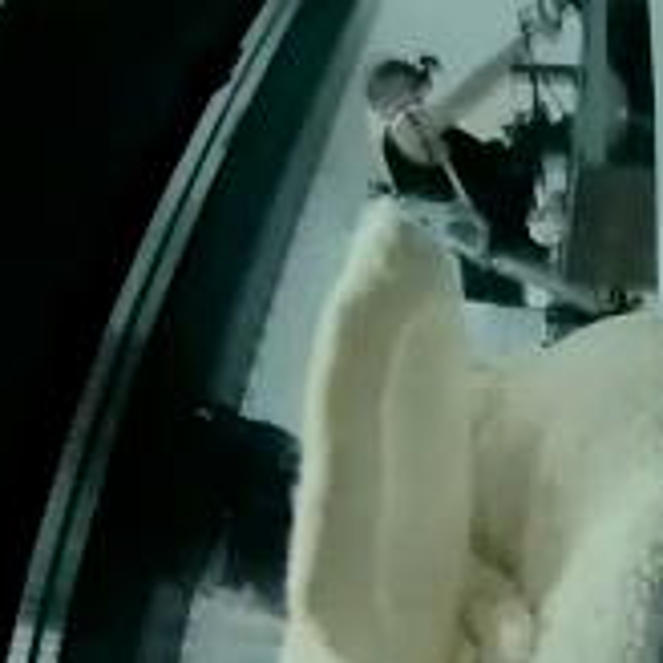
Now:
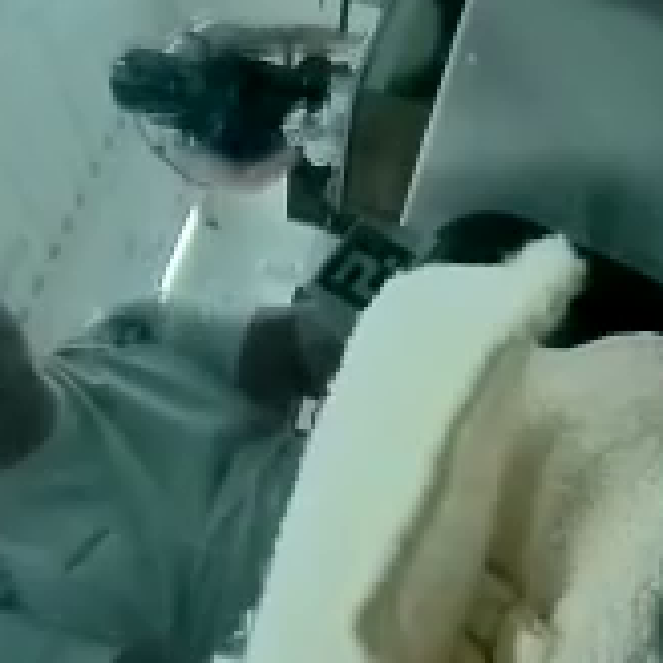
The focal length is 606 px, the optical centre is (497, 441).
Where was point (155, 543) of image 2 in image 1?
hidden
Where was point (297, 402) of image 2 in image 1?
hidden
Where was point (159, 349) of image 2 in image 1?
hidden
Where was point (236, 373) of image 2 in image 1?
hidden
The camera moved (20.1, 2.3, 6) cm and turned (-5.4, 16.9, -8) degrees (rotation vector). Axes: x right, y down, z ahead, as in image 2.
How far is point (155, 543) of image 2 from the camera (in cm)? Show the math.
Same point in image 1: hidden, so can't triangulate
Estimated depth ≈ 55.8 cm
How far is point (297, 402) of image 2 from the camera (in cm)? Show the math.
Same point in image 1: hidden, so can't triangulate
Estimated depth ≈ 66.9 cm
